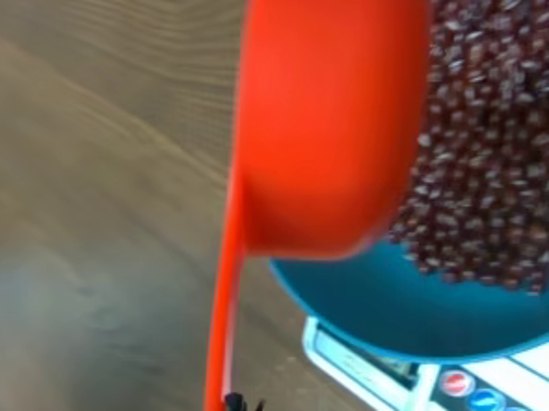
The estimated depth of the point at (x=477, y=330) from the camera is 20.2 centimetres.
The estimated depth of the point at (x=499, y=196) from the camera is 22.8 centimetres.
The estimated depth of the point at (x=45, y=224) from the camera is 61.0 centimetres.
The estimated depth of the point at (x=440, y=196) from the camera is 24.3 centimetres.
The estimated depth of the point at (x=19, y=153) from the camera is 66.9 centimetres.
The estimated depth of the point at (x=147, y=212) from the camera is 48.0 centimetres.
